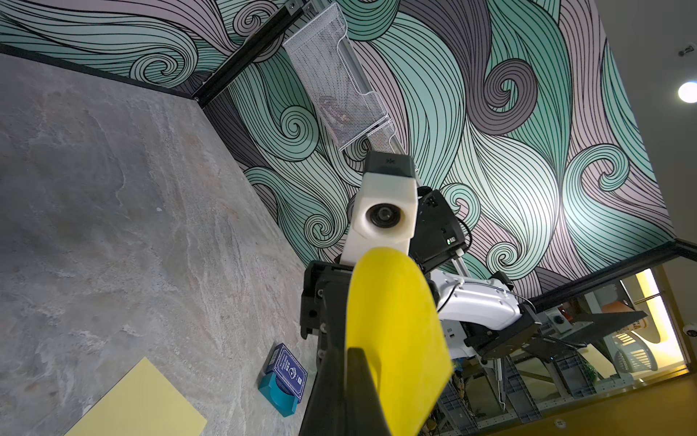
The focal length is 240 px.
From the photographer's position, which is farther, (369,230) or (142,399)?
(142,399)

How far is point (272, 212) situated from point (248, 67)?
402 millimetres

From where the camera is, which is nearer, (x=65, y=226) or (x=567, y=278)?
(x=65, y=226)

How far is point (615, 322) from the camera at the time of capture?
60.0 centimetres

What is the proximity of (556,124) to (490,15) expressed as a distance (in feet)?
1.01

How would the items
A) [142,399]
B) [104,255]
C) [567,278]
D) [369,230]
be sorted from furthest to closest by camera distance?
[567,278] → [104,255] → [142,399] → [369,230]

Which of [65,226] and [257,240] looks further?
[257,240]

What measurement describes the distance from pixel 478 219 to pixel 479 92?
32.9cm

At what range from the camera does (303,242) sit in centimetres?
82.3

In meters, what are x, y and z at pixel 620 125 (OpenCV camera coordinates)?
(0.702, -0.231, 0.617)

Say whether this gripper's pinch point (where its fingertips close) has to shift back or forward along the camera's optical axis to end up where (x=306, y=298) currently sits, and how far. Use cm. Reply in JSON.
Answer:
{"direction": "forward", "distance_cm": 12.1}

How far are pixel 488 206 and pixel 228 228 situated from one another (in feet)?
2.32

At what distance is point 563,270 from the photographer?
732mm

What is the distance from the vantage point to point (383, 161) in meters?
0.16

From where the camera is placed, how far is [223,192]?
0.59 meters

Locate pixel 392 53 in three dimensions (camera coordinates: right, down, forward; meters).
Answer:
(0.128, -0.416, 0.642)

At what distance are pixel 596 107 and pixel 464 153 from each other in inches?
12.58

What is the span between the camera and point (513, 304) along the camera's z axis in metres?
0.39

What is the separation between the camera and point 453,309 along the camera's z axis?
347mm

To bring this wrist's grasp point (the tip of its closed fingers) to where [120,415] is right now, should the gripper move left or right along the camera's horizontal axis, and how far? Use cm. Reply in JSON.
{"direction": "left", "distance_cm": 24.4}

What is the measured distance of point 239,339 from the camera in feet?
1.44

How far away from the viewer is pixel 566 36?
584 millimetres

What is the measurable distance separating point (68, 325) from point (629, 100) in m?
1.13

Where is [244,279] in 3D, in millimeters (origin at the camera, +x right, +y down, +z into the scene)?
(-212, 115, 520)

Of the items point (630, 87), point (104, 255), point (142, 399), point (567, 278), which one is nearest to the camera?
point (142, 399)

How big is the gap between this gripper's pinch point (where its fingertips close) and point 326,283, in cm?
8.9

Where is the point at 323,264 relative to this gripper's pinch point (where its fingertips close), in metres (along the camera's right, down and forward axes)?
(-0.017, -0.017, 0.112)
